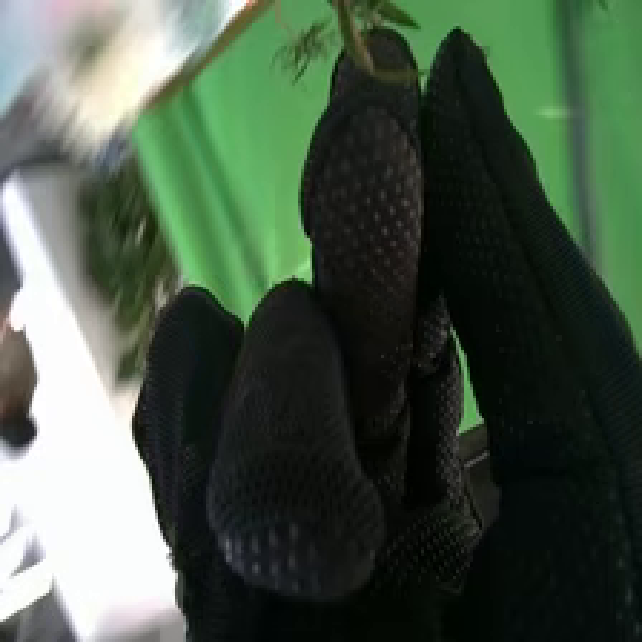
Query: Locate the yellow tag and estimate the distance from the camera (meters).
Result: I don't see any yellow tag in this image.
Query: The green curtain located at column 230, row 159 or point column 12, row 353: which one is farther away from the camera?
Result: Between the green curtain located at column 230, row 159 and point column 12, row 353, the more distant from the lens is point column 12, row 353.
